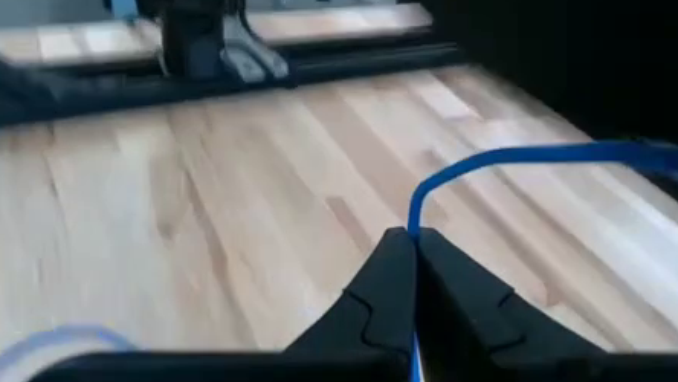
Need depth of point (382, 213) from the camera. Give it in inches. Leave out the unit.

15.4

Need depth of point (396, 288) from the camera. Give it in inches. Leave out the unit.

2.9

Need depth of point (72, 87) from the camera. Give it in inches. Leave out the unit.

17.0

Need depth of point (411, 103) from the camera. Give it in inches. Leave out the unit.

20.5

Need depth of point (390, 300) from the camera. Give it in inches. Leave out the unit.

2.7

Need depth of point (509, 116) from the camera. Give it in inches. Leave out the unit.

20.8

